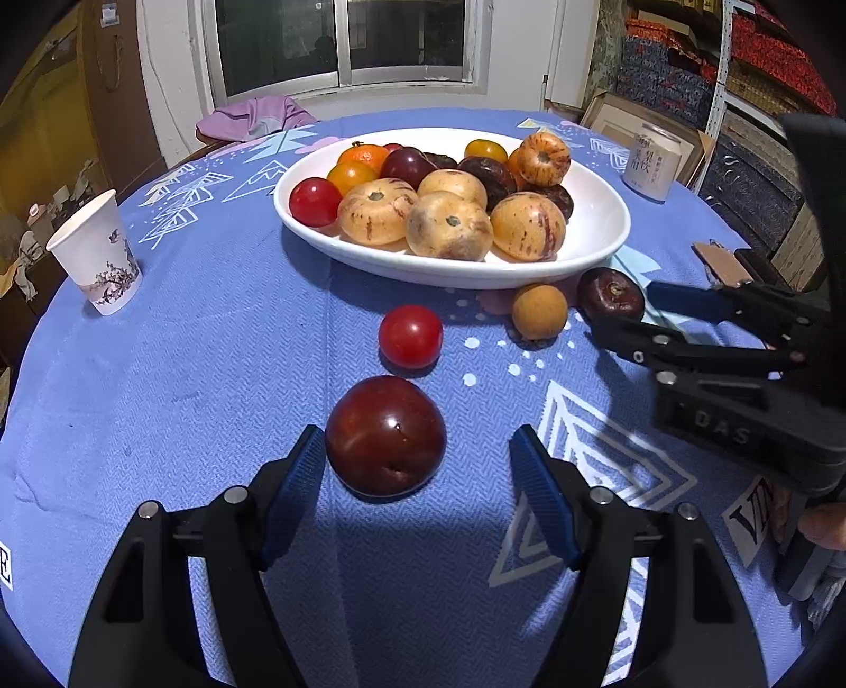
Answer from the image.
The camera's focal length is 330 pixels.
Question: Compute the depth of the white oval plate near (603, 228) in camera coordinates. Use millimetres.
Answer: 189 millimetres.

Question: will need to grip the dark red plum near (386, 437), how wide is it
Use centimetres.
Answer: Looks like 3.9 centimetres.

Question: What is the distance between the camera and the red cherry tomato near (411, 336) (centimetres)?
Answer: 12.9 centimetres, roughly.

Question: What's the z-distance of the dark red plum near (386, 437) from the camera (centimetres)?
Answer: The depth is 9.3 centimetres.

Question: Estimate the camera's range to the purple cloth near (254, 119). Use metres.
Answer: It's roughly 0.727 metres from the lens.

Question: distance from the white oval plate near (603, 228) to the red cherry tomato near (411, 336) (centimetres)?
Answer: Estimated: 16.5 centimetres.

